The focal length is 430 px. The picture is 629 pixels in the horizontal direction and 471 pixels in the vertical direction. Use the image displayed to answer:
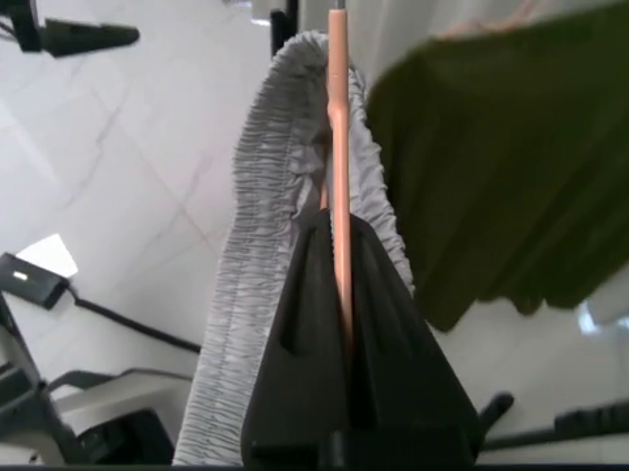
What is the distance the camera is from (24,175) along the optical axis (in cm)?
131.8

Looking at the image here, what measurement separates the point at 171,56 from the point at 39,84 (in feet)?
1.656

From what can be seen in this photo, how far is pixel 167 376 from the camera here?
33.61 inches

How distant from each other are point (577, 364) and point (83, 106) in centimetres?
180.4

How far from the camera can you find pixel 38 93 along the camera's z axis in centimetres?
151.4

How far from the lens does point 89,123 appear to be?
1466mm

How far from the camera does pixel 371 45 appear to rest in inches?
56.33

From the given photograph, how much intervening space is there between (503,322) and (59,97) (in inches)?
66.78

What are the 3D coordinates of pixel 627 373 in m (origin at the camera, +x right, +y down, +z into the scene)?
(0.845, 0.374, 1.152)

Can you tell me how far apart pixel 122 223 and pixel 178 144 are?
36.0cm

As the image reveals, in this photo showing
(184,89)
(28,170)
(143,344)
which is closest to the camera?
(143,344)

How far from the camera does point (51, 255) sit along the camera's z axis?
3.906ft

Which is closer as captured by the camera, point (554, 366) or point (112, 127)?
point (554, 366)

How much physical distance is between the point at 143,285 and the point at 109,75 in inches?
36.83

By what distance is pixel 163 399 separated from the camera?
2.704 feet

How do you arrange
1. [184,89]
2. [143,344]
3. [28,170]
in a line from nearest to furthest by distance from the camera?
[143,344] < [28,170] < [184,89]

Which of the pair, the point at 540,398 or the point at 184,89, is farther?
the point at 184,89

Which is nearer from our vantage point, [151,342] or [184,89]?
[151,342]

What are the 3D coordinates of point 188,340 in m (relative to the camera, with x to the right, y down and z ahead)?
(-0.340, 0.283, 1.121)

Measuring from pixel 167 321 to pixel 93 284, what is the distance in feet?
0.792

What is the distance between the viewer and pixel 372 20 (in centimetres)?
137.6

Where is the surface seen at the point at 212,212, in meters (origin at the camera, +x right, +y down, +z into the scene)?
(-0.324, -0.075, 1.339)

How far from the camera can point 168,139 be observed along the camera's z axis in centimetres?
147.2
